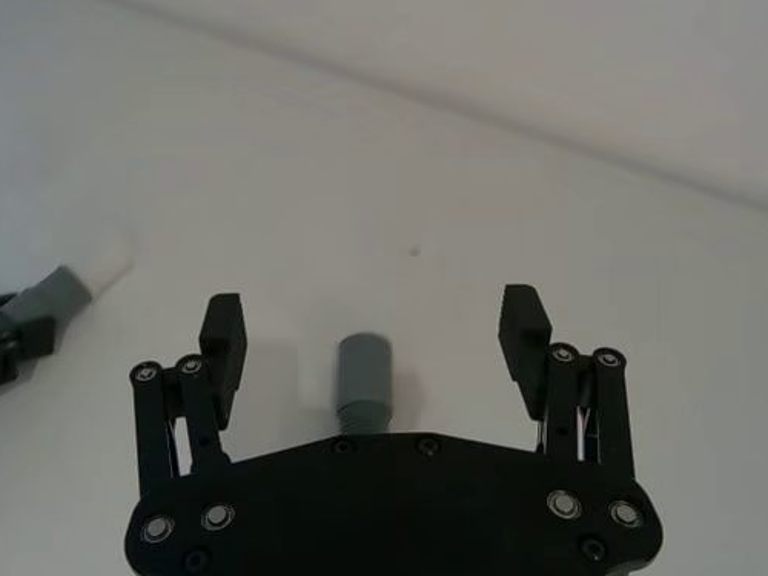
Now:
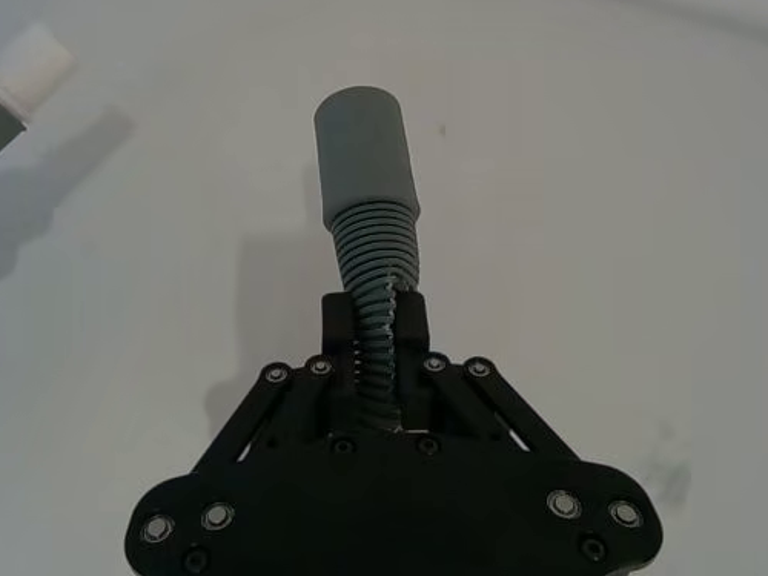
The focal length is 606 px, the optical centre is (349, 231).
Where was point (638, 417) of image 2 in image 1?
hidden
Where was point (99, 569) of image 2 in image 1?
out of view
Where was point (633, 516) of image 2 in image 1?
on the gripper
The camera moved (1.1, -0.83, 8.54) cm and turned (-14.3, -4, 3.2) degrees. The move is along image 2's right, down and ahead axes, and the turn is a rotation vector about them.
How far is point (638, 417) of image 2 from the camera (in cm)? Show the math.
In image 1: hidden, so can't triangulate
Depth ≈ 20.2 cm
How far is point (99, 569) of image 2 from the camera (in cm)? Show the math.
In image 1: out of view, so can't triangulate
Depth ≈ 18.5 cm
